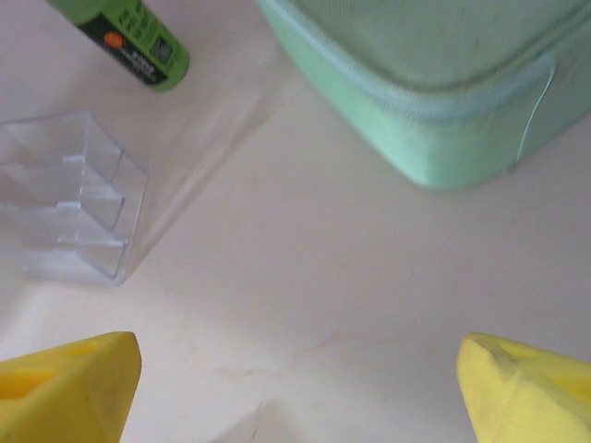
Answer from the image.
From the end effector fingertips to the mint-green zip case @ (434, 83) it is 4.4 inches.
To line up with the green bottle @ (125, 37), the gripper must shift left.
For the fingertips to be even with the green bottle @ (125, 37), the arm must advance 9.3 inches.
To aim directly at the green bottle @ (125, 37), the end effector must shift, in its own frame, up.
